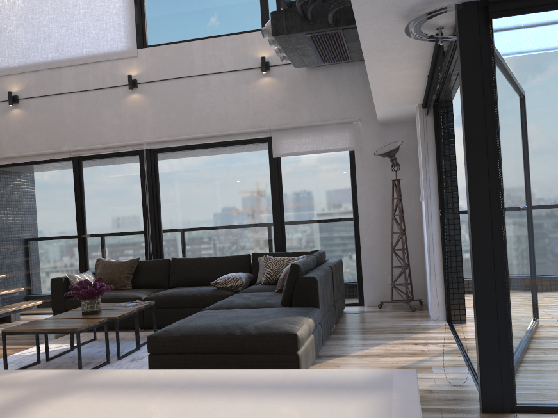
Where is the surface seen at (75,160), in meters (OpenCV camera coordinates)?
(-2.64, -0.63, 7.34)

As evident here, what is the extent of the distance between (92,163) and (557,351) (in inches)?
237

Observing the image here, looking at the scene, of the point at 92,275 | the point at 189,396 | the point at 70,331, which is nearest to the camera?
the point at 189,396

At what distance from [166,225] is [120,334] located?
186cm

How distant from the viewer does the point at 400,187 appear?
6222mm

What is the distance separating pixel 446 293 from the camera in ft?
17.5

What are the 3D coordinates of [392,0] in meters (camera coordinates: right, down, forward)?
(0.55, -1.01, 2.80)

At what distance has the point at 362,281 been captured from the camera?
651cm

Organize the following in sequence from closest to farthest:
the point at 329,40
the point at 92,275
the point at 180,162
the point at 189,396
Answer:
the point at 189,396 → the point at 329,40 → the point at 92,275 → the point at 180,162

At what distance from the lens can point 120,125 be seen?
23.5ft

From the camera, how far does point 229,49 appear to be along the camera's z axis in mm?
6874

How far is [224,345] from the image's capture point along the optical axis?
138 inches

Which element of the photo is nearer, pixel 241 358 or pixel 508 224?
pixel 508 224

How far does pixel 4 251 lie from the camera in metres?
7.56

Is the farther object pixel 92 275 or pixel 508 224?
pixel 92 275

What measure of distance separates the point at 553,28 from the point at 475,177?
809 millimetres

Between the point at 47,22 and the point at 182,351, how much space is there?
18.4ft

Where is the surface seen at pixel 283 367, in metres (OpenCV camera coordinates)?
(0.03, 0.96, 3.42)

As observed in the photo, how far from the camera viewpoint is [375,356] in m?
4.13

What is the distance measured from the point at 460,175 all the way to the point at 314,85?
1481 inches

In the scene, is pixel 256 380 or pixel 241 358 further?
pixel 241 358

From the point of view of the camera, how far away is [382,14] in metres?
2.97

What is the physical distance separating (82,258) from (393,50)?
204 inches
